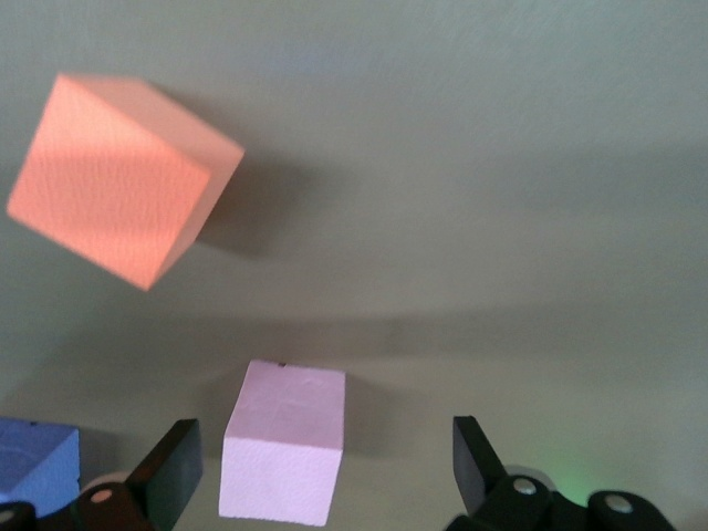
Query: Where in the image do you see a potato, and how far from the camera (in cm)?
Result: I don't see the potato anywhere in the frame.
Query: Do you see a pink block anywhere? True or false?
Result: true
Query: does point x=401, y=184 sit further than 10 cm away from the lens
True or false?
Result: true
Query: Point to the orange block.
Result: x=116, y=178
